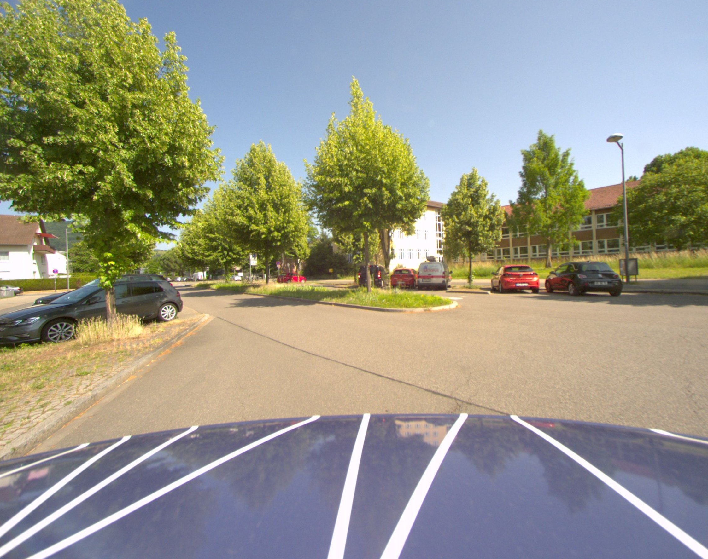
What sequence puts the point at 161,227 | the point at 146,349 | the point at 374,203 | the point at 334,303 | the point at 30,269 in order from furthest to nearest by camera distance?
the point at 30,269 → the point at 334,303 → the point at 374,203 → the point at 161,227 → the point at 146,349

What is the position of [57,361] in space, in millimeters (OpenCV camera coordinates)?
(-5757, 1582, 5934)

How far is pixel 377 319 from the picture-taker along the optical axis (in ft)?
28.0

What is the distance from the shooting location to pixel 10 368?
18.3 ft

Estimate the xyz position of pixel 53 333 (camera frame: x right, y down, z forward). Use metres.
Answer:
(-7.26, 1.29, 7.38)

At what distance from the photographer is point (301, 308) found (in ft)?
39.5

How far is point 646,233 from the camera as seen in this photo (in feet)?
76.6

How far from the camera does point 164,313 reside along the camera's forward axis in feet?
32.3

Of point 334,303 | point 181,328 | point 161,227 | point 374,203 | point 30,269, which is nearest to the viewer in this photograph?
point 161,227

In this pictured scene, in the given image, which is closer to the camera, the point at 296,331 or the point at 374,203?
the point at 296,331

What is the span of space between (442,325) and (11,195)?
900 centimetres

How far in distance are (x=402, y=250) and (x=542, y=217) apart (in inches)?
969

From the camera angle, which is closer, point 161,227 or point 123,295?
point 161,227

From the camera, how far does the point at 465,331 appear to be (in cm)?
652

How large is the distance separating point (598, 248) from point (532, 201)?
18.9 metres

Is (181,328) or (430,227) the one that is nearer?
(181,328)

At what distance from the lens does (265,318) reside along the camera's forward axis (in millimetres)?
10150

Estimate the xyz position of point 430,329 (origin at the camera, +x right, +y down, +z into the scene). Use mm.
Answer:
(1852, 1193, 6891)

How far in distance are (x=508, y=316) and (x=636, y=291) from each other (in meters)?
10.3

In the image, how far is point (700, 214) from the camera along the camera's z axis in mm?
20324

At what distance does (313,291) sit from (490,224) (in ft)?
34.5

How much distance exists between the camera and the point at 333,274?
4267 cm

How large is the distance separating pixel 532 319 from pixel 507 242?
152 feet
